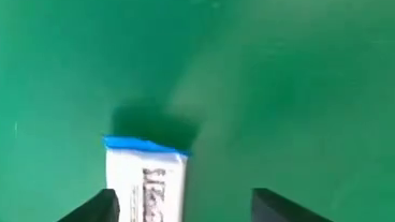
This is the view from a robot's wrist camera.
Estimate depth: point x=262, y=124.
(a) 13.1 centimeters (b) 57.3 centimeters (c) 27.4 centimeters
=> (a) 13.1 centimeters
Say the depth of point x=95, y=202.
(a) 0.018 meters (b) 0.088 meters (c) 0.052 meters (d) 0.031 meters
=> (b) 0.088 meters
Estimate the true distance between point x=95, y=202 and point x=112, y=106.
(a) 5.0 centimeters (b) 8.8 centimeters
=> (a) 5.0 centimeters
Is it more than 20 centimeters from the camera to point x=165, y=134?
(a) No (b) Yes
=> (a) No
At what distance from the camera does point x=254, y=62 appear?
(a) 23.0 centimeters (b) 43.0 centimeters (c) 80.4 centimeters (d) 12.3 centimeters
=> (d) 12.3 centimeters
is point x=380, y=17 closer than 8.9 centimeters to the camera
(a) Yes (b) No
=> (b) No
